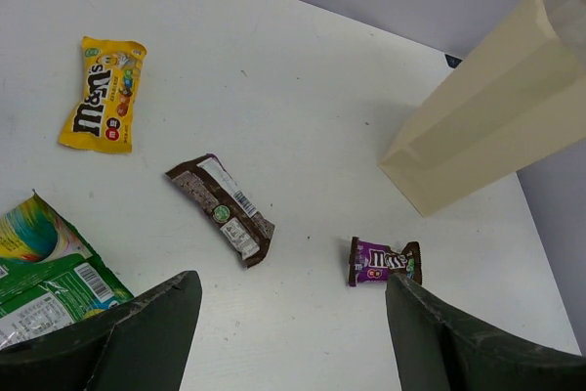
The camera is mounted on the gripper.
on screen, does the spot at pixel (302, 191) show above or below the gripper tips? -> Above.
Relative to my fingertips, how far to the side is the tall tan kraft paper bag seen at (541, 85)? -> Right: 10 inches.
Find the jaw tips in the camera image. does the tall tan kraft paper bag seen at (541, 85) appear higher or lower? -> Higher.
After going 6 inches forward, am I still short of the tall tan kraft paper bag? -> Yes.
